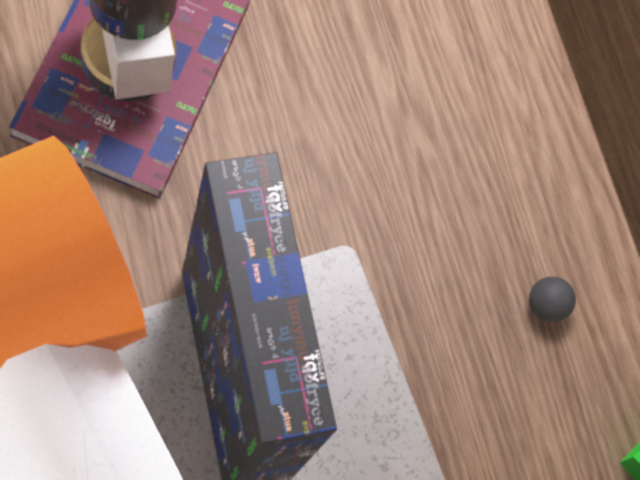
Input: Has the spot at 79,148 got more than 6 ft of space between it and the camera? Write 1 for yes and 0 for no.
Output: 0
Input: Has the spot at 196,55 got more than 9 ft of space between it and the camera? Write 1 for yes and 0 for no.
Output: 0
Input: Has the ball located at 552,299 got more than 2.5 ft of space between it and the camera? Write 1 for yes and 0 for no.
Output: 1
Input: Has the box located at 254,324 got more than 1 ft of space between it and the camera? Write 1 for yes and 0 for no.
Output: 1
